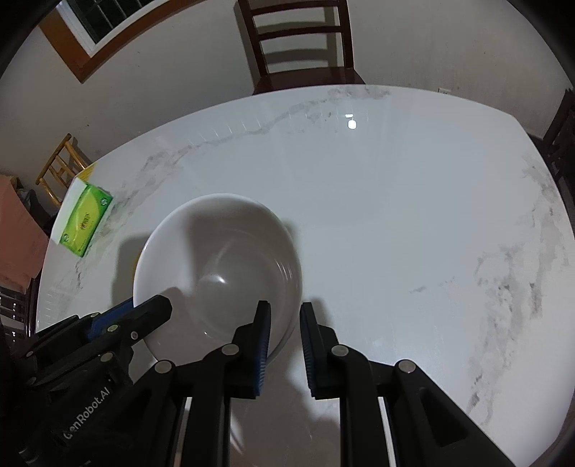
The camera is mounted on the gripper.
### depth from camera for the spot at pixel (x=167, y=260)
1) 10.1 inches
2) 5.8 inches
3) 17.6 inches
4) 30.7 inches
2) 5.8 inches

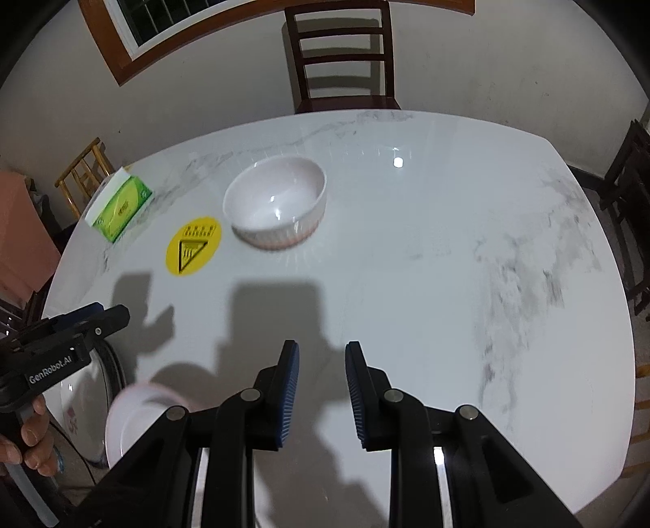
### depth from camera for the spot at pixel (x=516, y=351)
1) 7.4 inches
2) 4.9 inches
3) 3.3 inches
1) 7.4 inches

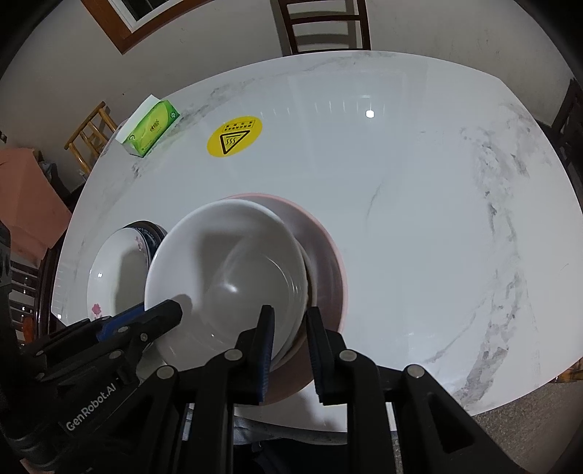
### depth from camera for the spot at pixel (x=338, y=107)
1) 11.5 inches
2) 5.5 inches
1) 11.5 inches

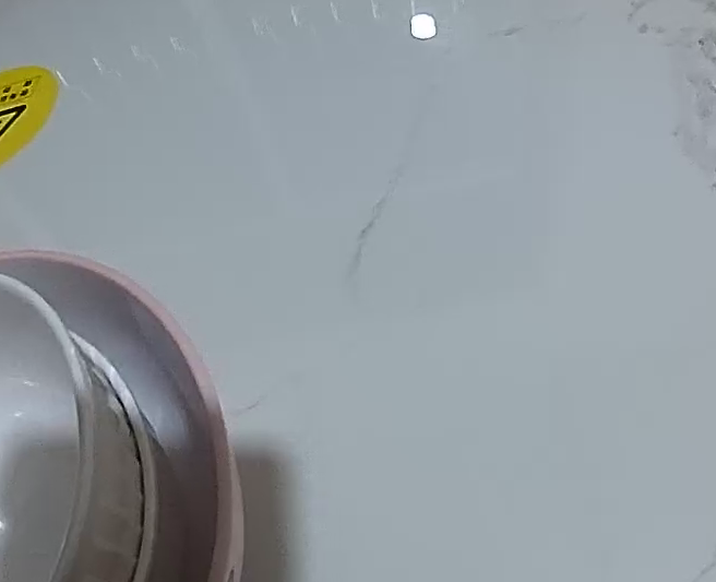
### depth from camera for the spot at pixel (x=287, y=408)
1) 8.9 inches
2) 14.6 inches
1) 8.9 inches

